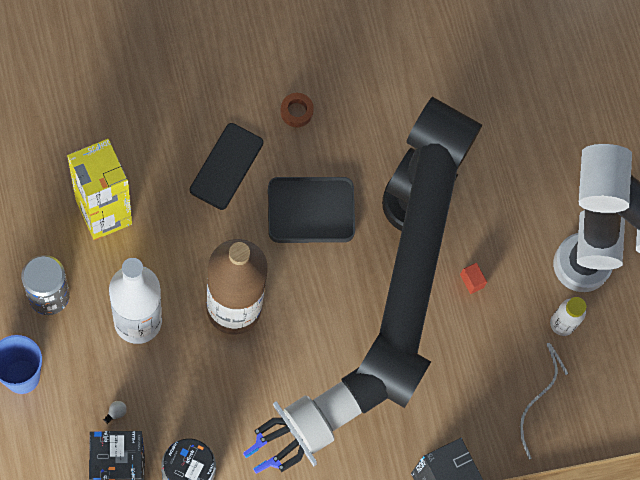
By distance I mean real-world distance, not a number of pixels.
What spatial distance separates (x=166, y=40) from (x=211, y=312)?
496 millimetres

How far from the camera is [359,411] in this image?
8.474ft

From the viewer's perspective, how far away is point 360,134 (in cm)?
295.4

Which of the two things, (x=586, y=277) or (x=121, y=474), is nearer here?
(x=121, y=474)

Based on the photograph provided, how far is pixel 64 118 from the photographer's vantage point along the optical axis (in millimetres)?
2925

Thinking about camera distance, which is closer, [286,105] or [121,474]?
[121,474]

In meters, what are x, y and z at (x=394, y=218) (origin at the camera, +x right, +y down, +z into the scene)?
(0.121, -0.035, 2.881)

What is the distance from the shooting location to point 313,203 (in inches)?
114.55

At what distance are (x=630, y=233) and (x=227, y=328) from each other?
68.8 cm

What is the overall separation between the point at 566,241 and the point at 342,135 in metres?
0.41

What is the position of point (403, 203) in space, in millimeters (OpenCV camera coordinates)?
(134, -59, 2860)

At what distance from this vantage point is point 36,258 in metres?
2.73

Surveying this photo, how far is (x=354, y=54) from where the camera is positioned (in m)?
3.00

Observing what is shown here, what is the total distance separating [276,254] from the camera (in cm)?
288.3

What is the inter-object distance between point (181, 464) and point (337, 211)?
1.732 ft

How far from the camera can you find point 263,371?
2824mm

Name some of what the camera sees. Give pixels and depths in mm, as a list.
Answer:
- bottle [136, 302]: 2625 mm
- phone [226, 166]: 2912 mm

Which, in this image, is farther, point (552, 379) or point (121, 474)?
point (552, 379)
